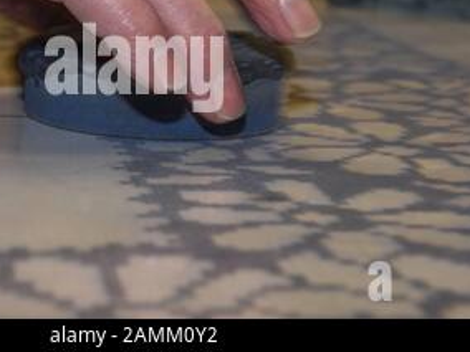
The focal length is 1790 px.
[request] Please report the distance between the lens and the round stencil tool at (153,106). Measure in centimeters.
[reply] 57 centimeters.
